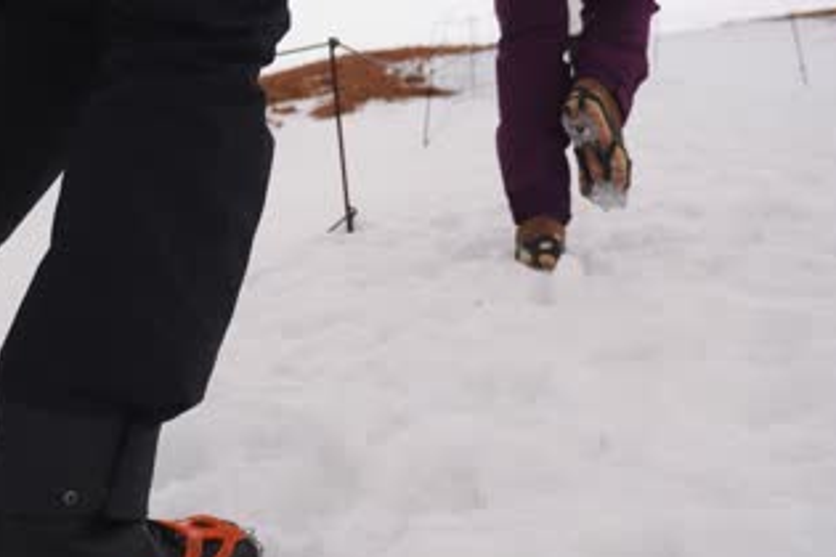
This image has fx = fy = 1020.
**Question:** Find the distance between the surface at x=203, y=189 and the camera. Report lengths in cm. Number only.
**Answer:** 89.1

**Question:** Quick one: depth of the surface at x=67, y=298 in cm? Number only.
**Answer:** 87.3

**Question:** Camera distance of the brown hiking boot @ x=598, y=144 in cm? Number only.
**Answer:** 169.2

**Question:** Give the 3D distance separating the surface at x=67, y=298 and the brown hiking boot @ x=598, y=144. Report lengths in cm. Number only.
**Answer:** 110.8

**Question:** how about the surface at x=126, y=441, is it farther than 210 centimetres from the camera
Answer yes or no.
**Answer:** no

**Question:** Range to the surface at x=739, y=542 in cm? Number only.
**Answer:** 101.6

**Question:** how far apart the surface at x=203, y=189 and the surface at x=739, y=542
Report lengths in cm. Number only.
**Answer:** 62.8

